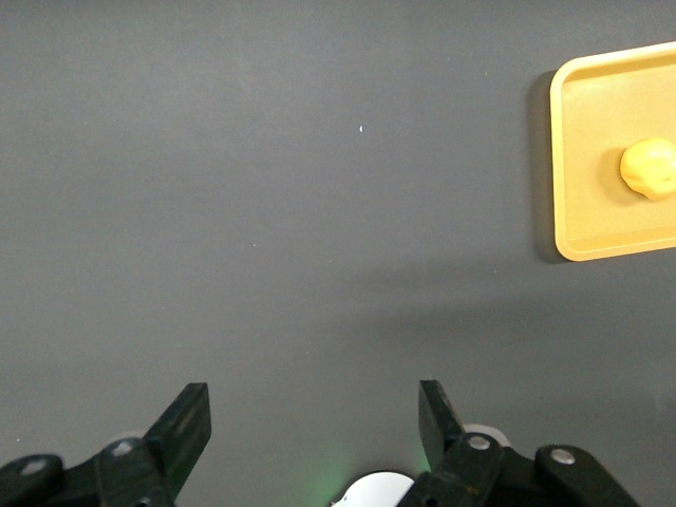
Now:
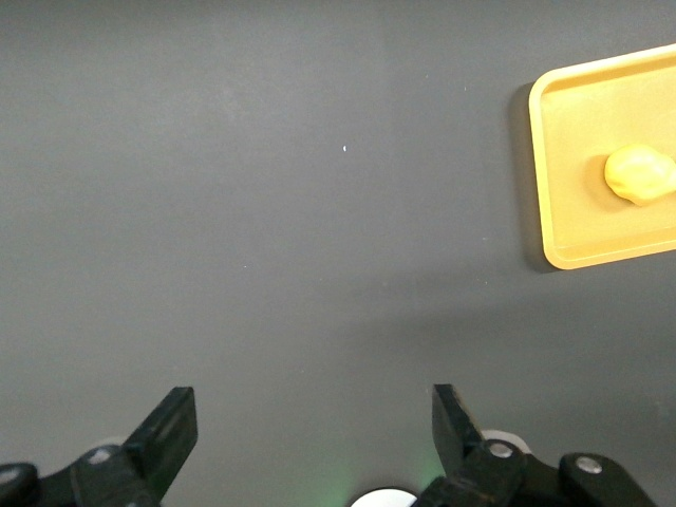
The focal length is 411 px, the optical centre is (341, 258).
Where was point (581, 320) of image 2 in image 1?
[587, 313]
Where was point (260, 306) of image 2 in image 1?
[267, 286]
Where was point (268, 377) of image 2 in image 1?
[272, 358]
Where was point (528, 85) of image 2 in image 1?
[550, 72]
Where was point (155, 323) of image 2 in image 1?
[160, 299]
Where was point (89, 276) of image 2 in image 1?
[93, 248]
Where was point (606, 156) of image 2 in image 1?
[623, 149]
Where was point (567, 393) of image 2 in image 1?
[568, 384]
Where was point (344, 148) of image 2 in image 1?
[361, 128]
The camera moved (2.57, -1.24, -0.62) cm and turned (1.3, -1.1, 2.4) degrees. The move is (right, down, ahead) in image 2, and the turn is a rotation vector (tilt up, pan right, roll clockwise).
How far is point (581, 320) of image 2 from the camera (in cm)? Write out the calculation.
Same point in image 1: (587, 313)
Lens distortion: small
Without the rotation = (587, 313) rotated by (-1.3, 1.1, -2.4) degrees = (601, 313)
Shift in x = 601 - 581 = 20 px
Pixels from centre = 601 - 341 = 260 px
Depth = (focal length * move right - pixels from centre * move ahead) / shift = (411 * 2.57 - 260 * (-0.62)) / 20 = (1056.27 - (-161.2)) / 20 = 1217.47 / 20 = 60.9 cm
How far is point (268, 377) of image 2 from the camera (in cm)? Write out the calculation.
Same point in image 1: (272, 358)
Lens distortion: small
Without the rotation = (272, 358) rotated by (-1.3, 1.1, -2.4) degrees = (284, 370)
Shift in x = 284 - 268 = 16 px
Pixels from centre = 284 - 341 = -57 px
Depth = (focal length * move right - pixels from centre * move ahead) / shift = (411 * 2.57 - (-57) * (-0.62)) / 16 = (1056.27 - 35.34) / 16 = 1020.93 / 16 = 63.8 cm
